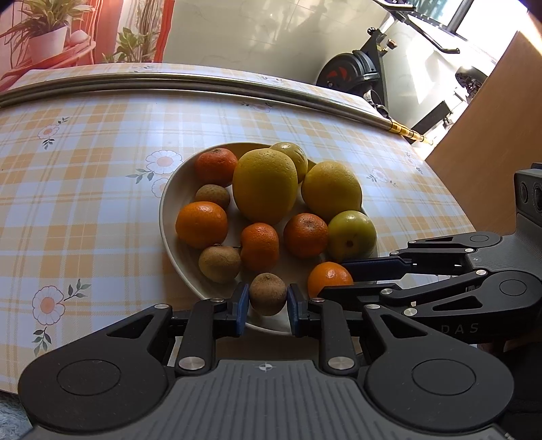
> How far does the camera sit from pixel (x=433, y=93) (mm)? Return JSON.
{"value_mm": 954}
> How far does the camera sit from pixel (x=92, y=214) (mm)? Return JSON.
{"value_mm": 179}
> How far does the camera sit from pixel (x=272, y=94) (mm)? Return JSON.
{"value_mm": 386}
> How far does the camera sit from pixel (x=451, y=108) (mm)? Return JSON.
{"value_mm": 686}
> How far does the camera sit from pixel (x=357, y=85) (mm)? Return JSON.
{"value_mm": 1063}
